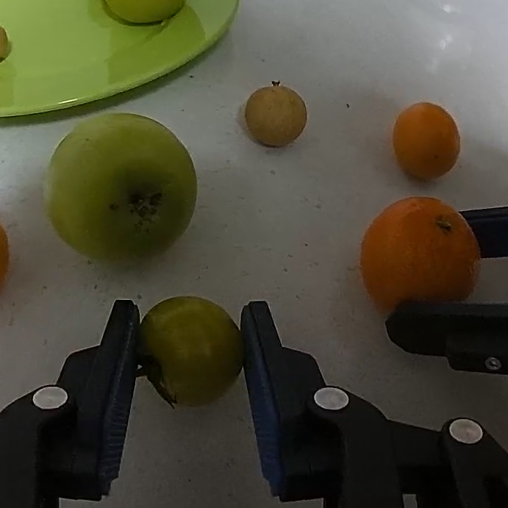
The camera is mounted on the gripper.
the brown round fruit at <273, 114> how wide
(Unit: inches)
1.0 in
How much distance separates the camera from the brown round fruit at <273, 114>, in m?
0.180 m
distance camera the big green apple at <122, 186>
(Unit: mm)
131 mm
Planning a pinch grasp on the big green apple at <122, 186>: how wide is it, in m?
0.048 m
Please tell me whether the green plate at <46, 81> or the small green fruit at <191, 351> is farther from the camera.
the green plate
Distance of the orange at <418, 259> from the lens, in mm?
122 mm
